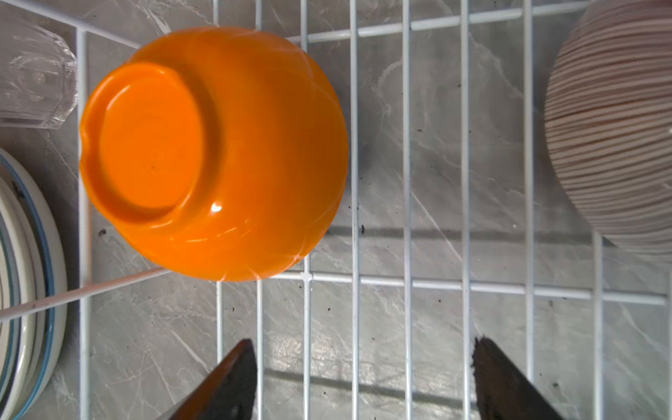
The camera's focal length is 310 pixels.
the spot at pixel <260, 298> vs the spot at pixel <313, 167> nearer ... The spot at pixel <313, 167>
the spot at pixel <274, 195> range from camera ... 116 mm
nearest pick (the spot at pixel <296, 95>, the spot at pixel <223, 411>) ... The spot at pixel <223, 411>
